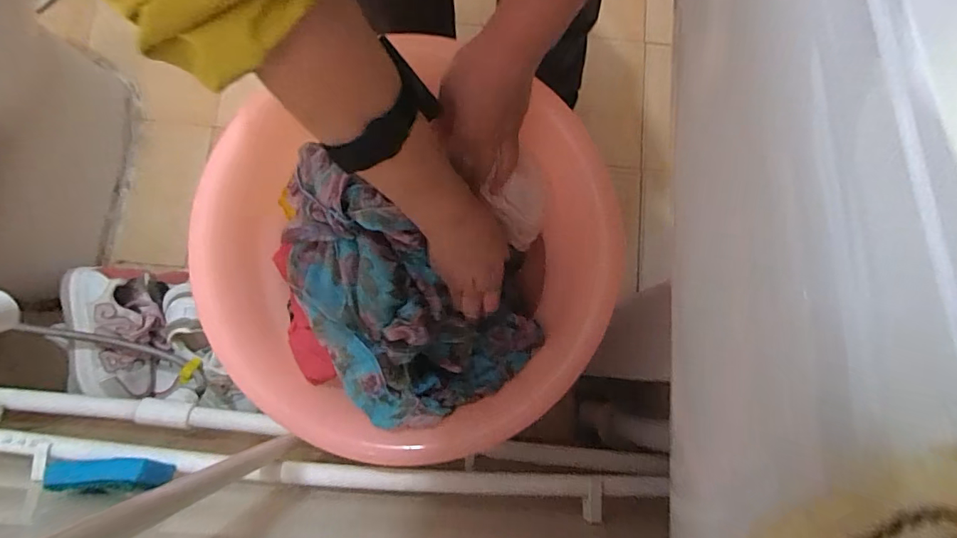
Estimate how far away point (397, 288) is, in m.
0.380
